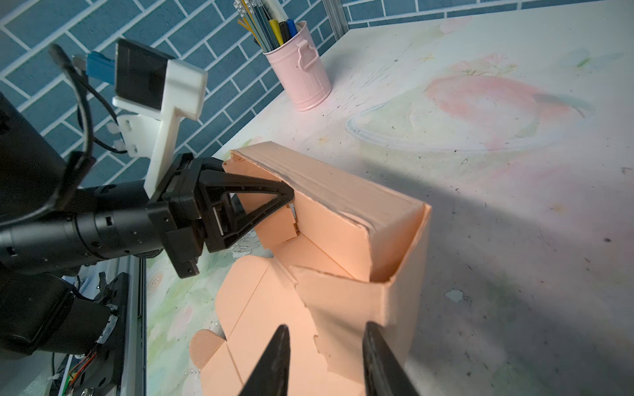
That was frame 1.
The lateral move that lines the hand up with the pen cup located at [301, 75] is 4 cm left.
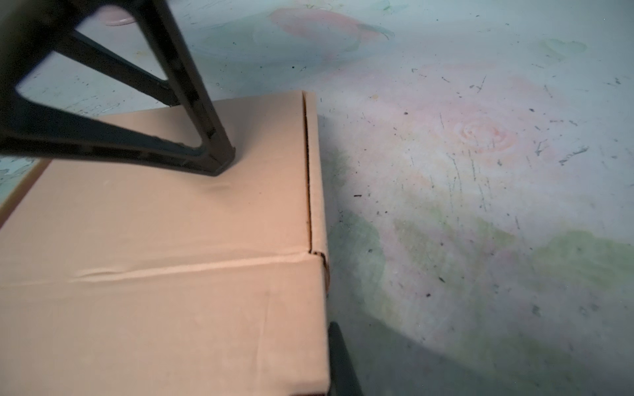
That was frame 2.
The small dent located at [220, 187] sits 7 cm from the gripper's fingertips.
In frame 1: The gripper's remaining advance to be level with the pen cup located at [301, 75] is 42 cm.
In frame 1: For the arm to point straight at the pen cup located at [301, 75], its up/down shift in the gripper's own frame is 10 cm up.
